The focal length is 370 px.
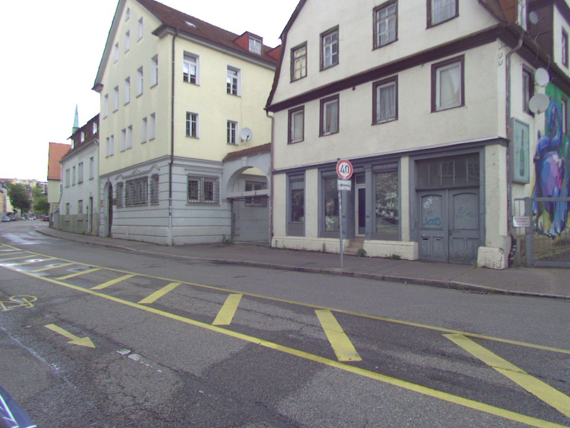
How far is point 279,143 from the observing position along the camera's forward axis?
686 inches

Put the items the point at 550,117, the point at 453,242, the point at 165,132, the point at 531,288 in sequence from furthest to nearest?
the point at 165,132 > the point at 550,117 > the point at 453,242 > the point at 531,288

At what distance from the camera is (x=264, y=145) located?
738 inches

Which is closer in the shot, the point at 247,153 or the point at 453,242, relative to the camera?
the point at 453,242

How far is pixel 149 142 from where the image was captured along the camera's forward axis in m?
20.6

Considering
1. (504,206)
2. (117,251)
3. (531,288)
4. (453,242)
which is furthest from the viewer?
(117,251)

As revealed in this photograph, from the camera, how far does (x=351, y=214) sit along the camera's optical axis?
14652 mm

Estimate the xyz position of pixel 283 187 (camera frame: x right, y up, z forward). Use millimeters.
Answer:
(-53, 1206, 17139)

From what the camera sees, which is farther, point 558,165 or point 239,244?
point 239,244

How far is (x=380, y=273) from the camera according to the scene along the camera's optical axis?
9.95m

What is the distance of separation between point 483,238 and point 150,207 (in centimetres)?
1669

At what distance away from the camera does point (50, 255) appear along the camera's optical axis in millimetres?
15404

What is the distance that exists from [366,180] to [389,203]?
49.1 inches

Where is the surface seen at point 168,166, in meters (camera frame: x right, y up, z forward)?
(-6.03, 2.41, 19.14)

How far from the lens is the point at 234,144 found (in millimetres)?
26539

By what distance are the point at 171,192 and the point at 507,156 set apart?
15.0m

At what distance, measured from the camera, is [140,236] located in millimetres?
21478

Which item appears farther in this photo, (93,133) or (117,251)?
(93,133)

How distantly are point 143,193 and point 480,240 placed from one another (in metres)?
18.1

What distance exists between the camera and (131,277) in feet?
30.7

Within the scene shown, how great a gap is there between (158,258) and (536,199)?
519 inches

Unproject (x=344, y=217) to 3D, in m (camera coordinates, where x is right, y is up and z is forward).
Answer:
(2.34, -0.15, 14.52)

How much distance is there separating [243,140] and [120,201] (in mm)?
9864
